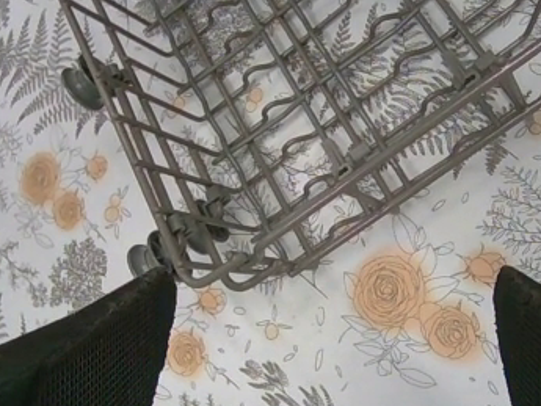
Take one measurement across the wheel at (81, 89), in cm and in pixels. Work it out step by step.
Physical span ~ 2.6 cm
Opposite edges: (70, 67), (93, 110)
Span in pixels = sqrt((93 - 70)**2 + (110 - 67)**2) = 49 px
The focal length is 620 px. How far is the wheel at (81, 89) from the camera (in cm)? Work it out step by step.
Distance = focal length * physical span / span in pixels = 620 * 2.6 / 49 = 32.9 cm
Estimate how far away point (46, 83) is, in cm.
47.8
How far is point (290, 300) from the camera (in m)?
0.367
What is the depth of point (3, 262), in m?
0.468
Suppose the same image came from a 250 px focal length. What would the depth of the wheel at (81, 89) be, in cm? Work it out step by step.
Distance = focal length * physical span / span in pixels = 250 * 2.6 / 49 = 13.3 cm
